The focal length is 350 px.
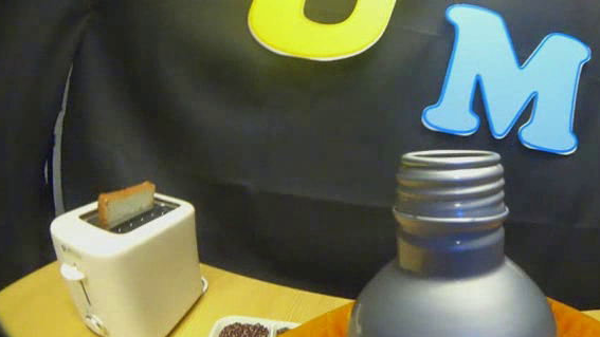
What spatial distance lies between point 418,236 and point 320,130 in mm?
518

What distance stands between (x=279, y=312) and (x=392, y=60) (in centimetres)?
51.0

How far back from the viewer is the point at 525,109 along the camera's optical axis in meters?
0.526

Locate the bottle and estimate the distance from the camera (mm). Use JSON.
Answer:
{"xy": [451, 331], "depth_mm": 71}

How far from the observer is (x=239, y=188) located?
24.80 inches

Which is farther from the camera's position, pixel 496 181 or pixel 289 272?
pixel 289 272

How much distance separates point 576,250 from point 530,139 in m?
0.291

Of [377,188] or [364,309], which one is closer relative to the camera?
[364,309]

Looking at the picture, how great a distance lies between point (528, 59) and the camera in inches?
20.49

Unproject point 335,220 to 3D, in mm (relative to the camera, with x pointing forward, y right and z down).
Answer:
(600, 60, 103)

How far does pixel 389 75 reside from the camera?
0.566 m

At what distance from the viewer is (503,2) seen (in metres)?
0.526

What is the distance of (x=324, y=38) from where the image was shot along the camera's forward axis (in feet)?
1.885

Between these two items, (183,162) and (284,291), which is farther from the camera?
(183,162)

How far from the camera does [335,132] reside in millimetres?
588

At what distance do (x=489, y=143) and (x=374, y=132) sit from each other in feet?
0.683

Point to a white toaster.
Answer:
(127, 275)

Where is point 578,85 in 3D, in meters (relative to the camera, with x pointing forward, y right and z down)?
(0.503, 0.531, -0.202)

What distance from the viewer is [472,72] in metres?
0.540
